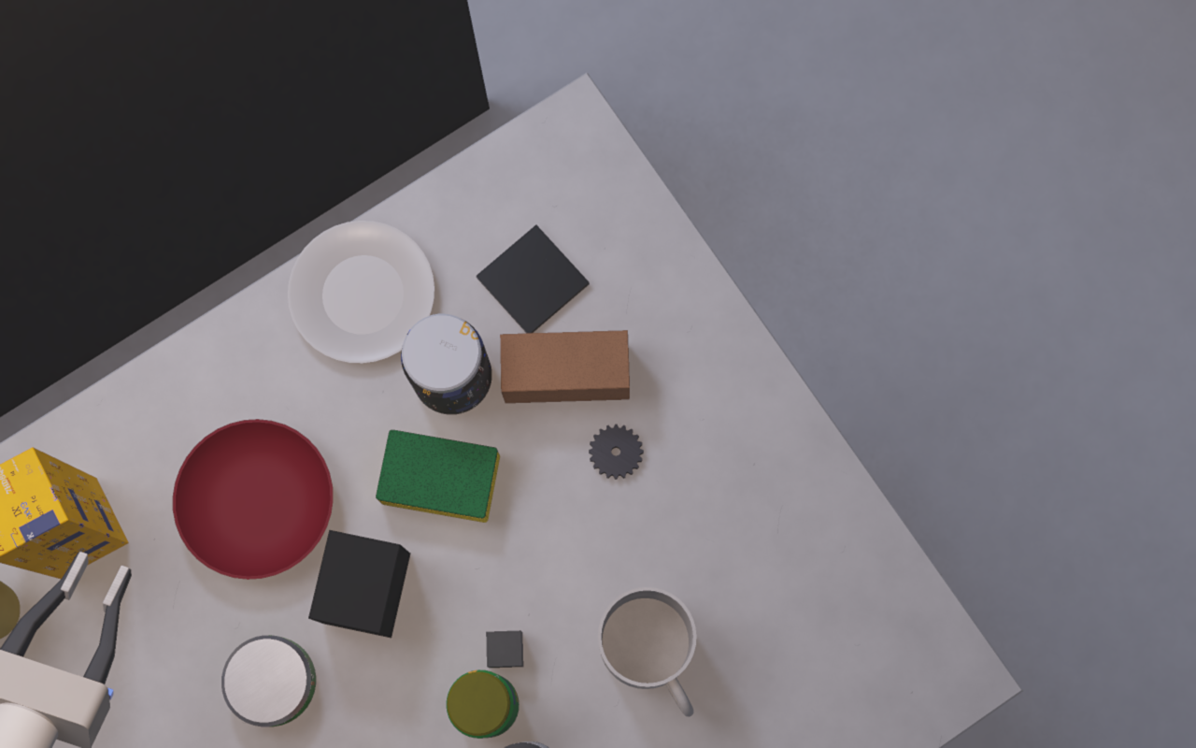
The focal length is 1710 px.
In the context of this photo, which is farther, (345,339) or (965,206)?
(965,206)

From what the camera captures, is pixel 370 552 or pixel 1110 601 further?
pixel 1110 601

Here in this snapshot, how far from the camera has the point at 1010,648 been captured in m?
2.437

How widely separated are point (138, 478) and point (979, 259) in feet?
4.498

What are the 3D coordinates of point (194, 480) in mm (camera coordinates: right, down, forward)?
(-392, 103, 1662)

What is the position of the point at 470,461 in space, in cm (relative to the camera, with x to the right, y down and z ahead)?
(-12.2, 8.4, 164.0)

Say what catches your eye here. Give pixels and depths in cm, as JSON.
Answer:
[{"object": "tile", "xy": [533, 280], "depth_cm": 170.7}, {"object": "gear", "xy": [613, 461], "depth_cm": 166.9}]

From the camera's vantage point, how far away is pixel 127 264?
231.0 cm

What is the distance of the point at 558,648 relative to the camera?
1.642 metres

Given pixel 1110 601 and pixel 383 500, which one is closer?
pixel 383 500

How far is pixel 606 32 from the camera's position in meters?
2.633

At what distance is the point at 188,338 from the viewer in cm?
170.8

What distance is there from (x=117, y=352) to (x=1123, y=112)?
5.106ft

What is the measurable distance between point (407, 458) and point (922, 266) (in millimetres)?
1155

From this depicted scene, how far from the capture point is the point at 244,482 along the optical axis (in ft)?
5.492

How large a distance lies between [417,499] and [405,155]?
1.047 metres

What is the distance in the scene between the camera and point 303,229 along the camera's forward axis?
8.446 feet

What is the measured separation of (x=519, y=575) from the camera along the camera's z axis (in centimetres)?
165.7
